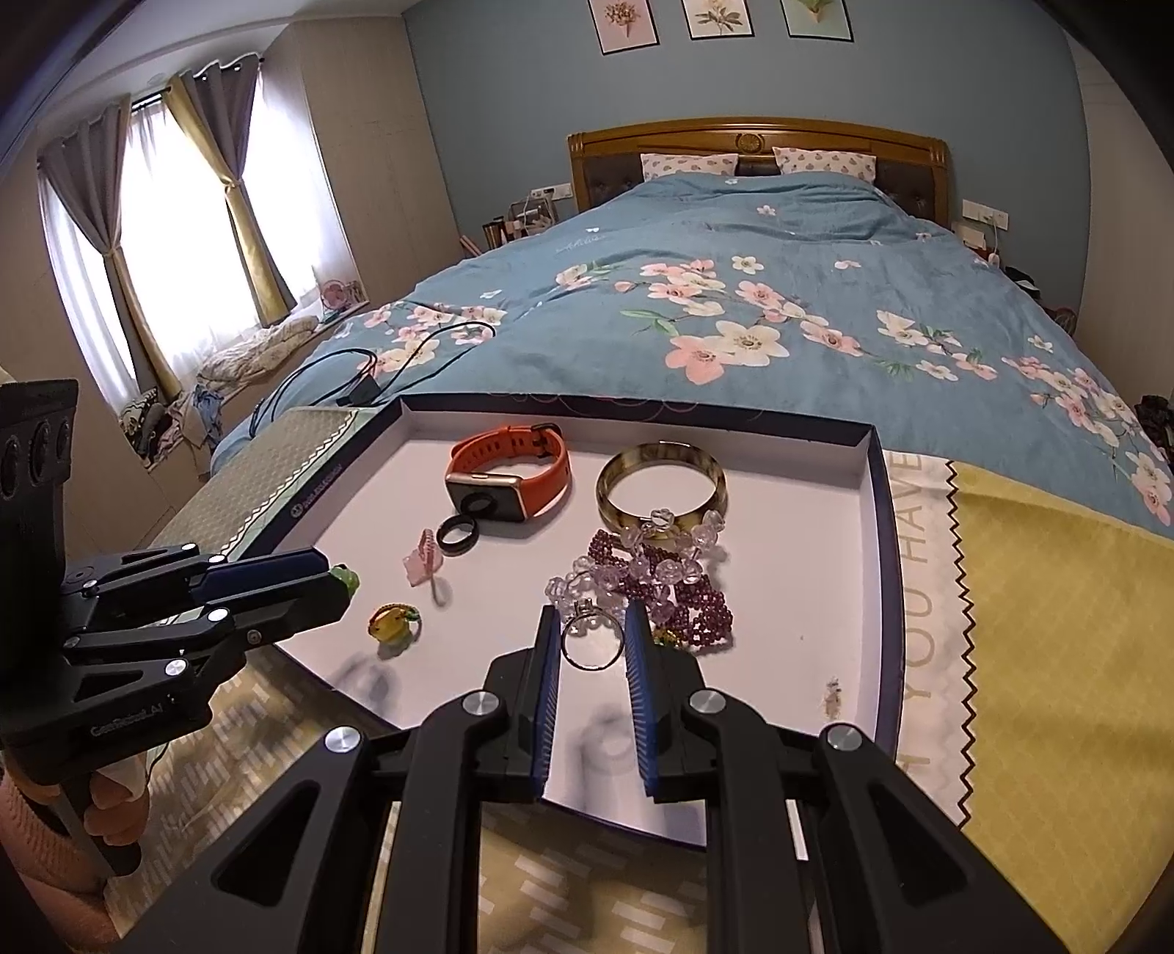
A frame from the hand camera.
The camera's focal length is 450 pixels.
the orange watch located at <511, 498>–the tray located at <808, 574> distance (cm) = 13.5
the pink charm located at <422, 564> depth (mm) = 202
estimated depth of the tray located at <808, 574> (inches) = 6.6
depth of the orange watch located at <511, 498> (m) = 0.207
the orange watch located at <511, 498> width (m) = 0.062
